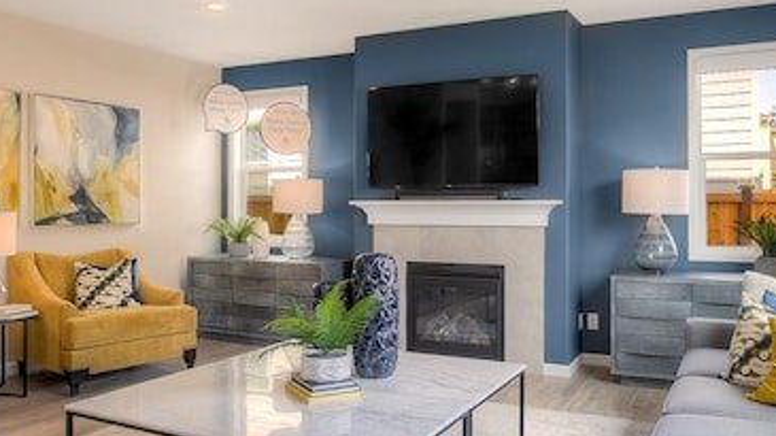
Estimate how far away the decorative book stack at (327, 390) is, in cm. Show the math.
Endpoints: (285, 387), (360, 393)
Physical size ≈ 26.8 cm
Size in the image = √((360 − 285)² + (393 − 387)²) = 75 px
Focal length ≈ 680 px
Depth = focal length × physical size ÷ size in the image = 680 × 26.8 ÷ 75 = 243.0 cm
